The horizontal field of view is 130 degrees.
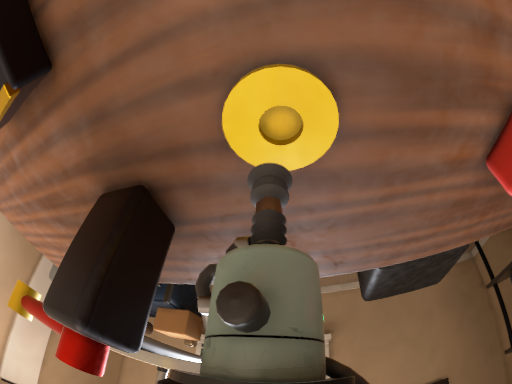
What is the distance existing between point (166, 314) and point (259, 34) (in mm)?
1640

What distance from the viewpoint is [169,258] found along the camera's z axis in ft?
1.204

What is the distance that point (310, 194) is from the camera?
0.794 feet

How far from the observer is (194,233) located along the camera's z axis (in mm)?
306

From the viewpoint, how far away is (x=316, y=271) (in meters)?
0.073

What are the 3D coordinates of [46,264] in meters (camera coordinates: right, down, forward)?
(-1.956, 0.677, 1.375)

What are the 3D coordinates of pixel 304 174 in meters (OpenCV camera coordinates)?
(0.049, -0.018, 0.224)

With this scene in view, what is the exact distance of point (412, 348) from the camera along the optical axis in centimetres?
140.1

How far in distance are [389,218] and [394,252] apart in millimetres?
104

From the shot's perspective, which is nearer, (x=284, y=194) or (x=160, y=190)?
(x=284, y=194)

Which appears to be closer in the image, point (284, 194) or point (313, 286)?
point (313, 286)

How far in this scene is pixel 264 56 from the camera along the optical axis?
5.85 inches

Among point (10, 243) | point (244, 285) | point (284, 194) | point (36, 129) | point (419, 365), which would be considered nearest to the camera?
point (244, 285)

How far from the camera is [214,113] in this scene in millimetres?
184

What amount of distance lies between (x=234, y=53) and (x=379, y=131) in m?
0.144

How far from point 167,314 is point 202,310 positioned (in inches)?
62.41

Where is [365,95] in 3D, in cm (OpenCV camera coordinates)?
(9.2, -8.1, 16.1)

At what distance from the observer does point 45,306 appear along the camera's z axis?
13.1 centimetres

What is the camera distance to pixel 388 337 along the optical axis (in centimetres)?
158.2

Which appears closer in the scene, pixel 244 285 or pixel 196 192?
pixel 244 285

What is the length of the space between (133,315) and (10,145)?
349mm

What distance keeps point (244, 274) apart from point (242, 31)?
15.9 centimetres

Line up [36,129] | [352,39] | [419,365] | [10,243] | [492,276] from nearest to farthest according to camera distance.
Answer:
[352,39], [36,129], [492,276], [10,243], [419,365]
